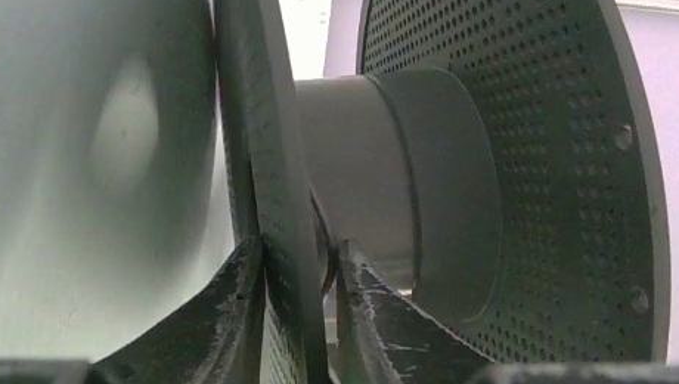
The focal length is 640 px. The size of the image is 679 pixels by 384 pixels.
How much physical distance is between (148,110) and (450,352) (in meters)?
0.138

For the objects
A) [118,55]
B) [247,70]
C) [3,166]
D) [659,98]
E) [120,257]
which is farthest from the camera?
[659,98]

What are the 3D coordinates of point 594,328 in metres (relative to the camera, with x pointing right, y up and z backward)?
(0.062, -0.034, -0.160)

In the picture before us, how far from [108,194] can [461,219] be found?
10.3 centimetres

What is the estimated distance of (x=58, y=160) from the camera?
13.8 cm

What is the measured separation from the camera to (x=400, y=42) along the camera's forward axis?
0.761 feet

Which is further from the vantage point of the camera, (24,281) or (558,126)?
(558,126)

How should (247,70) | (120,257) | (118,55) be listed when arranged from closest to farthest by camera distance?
(247,70), (118,55), (120,257)

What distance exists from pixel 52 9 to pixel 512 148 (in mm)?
125

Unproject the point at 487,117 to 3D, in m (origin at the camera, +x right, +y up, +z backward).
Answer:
(0.044, 0.023, -0.193)

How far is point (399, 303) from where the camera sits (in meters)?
0.102

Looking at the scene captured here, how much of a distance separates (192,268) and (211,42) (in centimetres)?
9.6

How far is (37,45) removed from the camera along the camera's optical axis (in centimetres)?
12.4

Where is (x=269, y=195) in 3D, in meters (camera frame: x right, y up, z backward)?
(-0.015, -0.001, -0.138)

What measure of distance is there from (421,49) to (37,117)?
0.133 metres

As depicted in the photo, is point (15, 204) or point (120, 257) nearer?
point (15, 204)

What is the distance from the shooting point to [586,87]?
0.152 metres

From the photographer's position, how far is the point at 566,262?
16.7 cm

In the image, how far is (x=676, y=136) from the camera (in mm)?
835

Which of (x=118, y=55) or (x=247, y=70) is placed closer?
(x=247, y=70)

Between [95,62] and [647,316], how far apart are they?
5.55 inches

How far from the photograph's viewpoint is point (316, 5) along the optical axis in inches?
24.71

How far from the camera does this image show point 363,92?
0.205m
